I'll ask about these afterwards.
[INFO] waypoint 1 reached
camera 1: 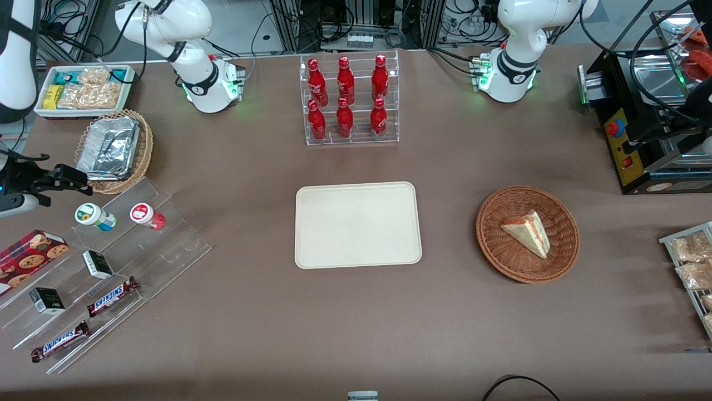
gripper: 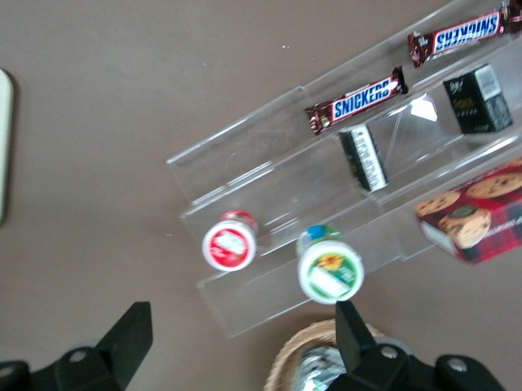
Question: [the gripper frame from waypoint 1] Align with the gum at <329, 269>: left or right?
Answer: Right.

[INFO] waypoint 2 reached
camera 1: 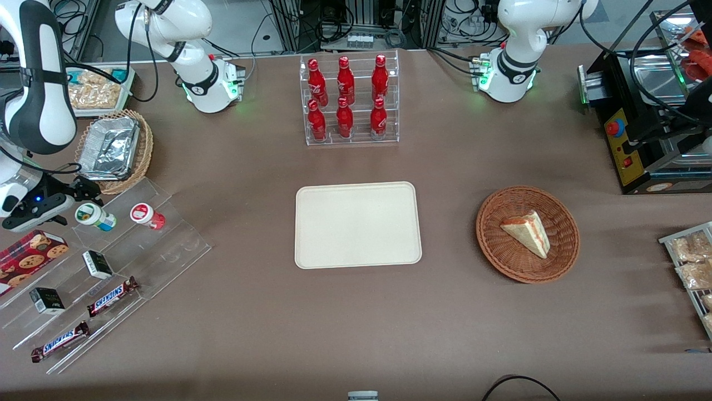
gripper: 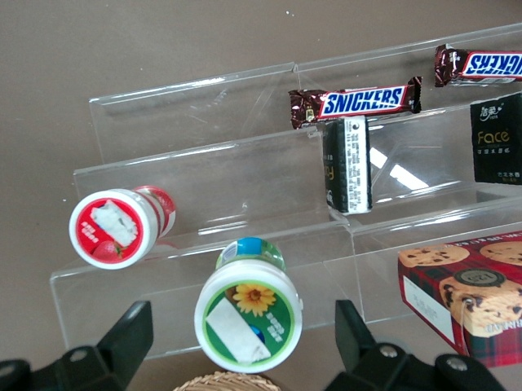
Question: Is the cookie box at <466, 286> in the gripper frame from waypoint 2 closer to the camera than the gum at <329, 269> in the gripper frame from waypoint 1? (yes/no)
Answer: Yes.

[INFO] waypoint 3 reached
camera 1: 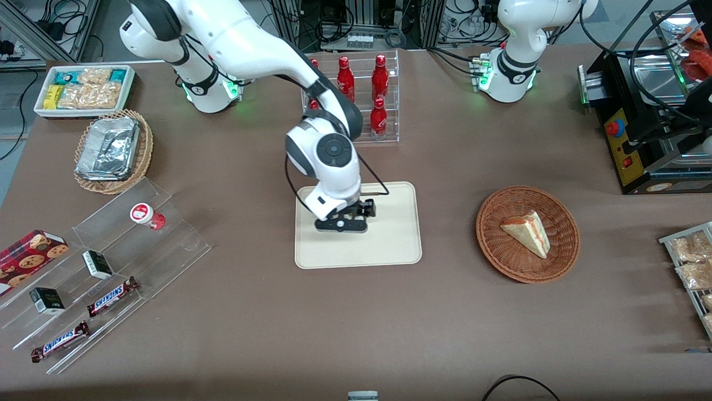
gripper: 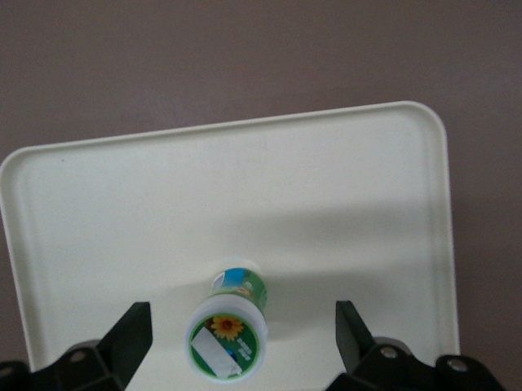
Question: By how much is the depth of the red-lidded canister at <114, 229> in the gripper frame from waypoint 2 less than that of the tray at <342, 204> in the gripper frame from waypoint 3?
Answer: 6.6 cm.

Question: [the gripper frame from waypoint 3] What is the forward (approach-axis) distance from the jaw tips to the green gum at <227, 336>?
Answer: 4.0 cm.

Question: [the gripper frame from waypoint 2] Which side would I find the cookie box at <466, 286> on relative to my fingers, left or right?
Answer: Right.

